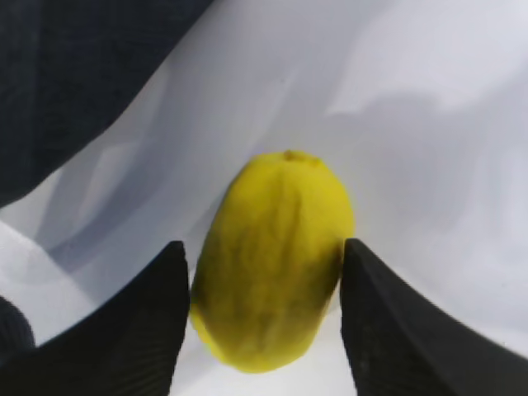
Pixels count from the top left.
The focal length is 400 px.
**Please work out how wide the lemon is. Answer in a sentence.**
The width across the lemon works out to 1.6 inches.

**Can u tell how long the lemon is
Answer in a sentence.**
Judging from the image, the lemon is about 2.6 inches long.

**Find the depth of the lemon. Answer in a sentence.**
The lemon sits 4.3 inches from the camera.

